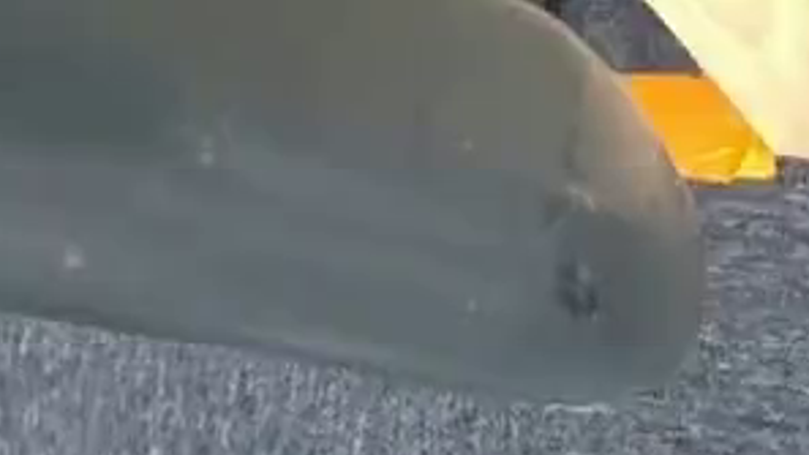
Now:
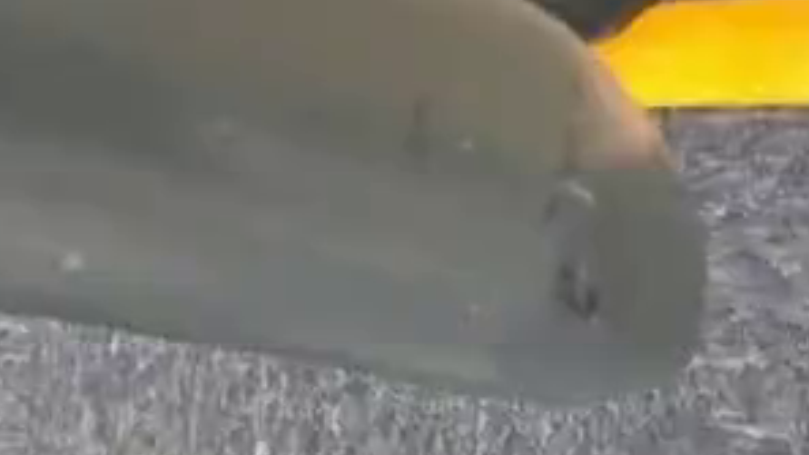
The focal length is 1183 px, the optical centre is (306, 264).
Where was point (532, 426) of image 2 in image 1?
[402, 453]
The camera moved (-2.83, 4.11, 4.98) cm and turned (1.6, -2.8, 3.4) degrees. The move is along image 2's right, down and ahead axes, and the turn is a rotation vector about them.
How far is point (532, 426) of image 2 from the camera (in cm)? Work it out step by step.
In image 1: (402, 453)
Lens distortion: small
Corrected for the turn = (402, 453) rotated by (-1.6, 2.8, -3.4) degrees = (473, 480)
Disparity in x = 473 - 532 = -59 px
Pixels from centre = 473 - 306 = 167 px
Depth = (focal length * move right - pixels from centre * move ahead) / disparity = (1183 * (-2.83) - 167 * 4.98) / (-59) = (-3347.89 - 831.66) / (-59) = -4179.55 / (-59) = 70.8 cm
